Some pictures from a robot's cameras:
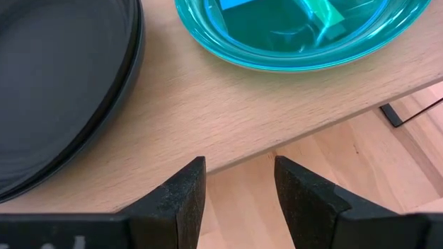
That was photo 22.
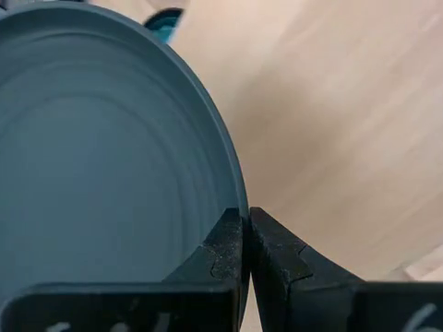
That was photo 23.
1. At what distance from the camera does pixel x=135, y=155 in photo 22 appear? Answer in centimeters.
14.3
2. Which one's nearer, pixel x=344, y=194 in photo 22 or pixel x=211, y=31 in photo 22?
pixel x=344, y=194 in photo 22
